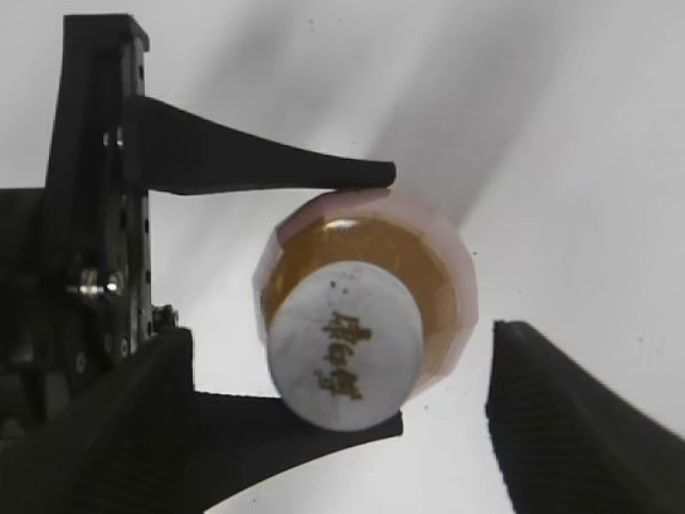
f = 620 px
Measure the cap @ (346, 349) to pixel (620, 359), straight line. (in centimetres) roughly 25.6 cm
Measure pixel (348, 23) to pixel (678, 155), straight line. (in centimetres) roughly 18.1 cm
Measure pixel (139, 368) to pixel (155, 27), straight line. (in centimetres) roughly 28.5 cm
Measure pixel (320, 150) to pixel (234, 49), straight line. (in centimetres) roughly 7.1 cm
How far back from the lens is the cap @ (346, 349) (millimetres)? roughly 116 mm
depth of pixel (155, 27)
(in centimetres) roughly 33.6 cm
